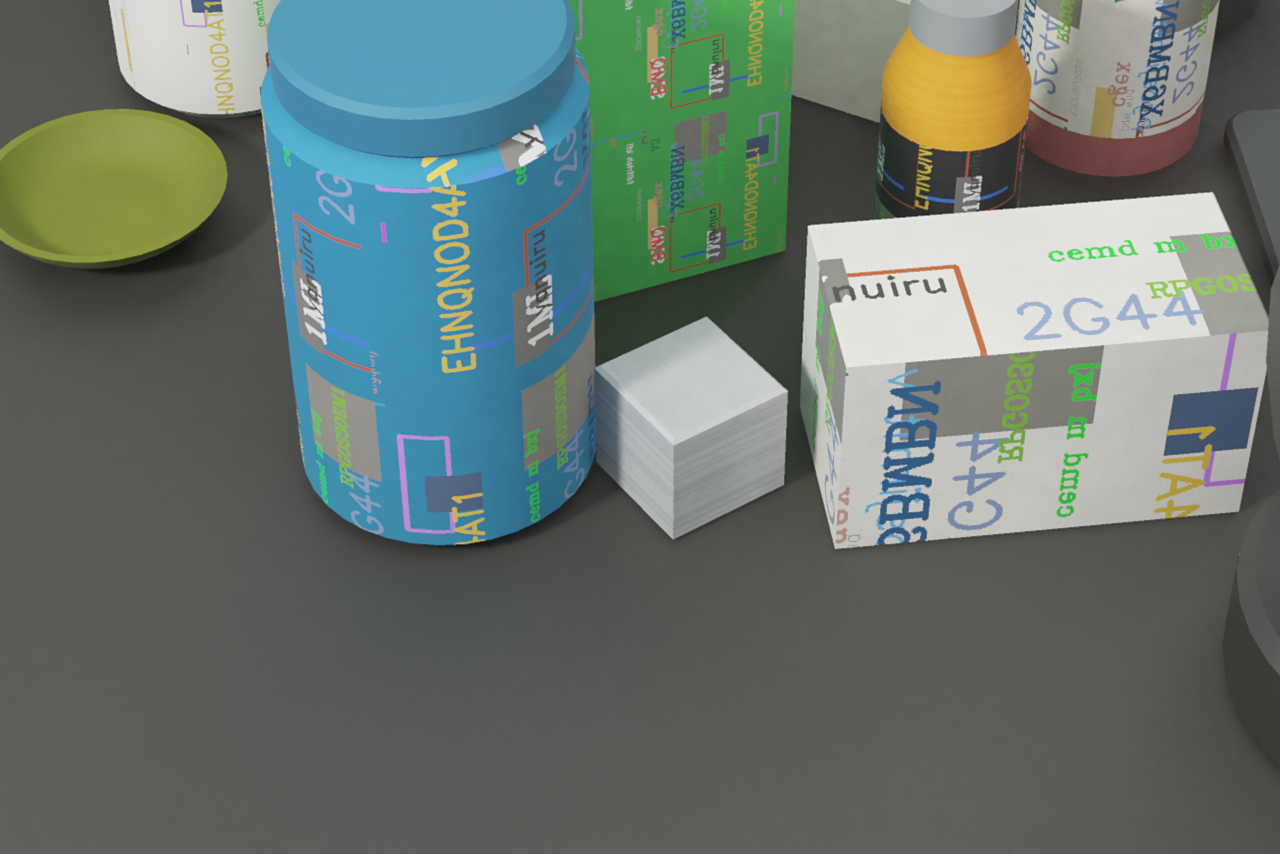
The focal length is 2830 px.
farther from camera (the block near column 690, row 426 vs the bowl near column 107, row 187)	The bowl.
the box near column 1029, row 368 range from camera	732 mm.
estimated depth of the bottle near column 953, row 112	793 mm.
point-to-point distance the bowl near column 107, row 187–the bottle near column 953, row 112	269 mm.
